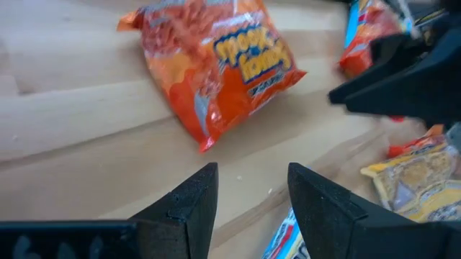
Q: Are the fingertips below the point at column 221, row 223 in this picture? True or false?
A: False.
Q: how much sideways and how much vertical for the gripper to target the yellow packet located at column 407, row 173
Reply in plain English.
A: Aligning the claw with the yellow packet located at column 407, row 173 in the gripper's own frame takes 20.1 centimeters to the right and 8.7 centimeters down.
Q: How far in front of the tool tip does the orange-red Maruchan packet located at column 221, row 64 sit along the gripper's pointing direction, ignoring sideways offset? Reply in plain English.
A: Looking down the gripper's axis, the fingertips are behind the orange-red Maruchan packet located at column 221, row 64 by 9.5 centimeters.
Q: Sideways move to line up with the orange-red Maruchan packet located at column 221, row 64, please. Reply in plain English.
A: Measured sideways from the fingers, the position of the orange-red Maruchan packet located at column 221, row 64 is 1.9 centimeters to the left.
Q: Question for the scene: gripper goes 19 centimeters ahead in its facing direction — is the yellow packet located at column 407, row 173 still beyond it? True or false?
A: false
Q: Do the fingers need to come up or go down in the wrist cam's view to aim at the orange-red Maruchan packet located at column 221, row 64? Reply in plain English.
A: In the camera picture, the jaws need to travel toward the orange-red Maruchan packet located at column 221, row 64 by going up.
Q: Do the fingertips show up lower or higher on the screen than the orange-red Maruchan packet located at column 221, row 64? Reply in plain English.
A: In the camera image, the fingertips appear lower than the orange-red Maruchan packet located at column 221, row 64.
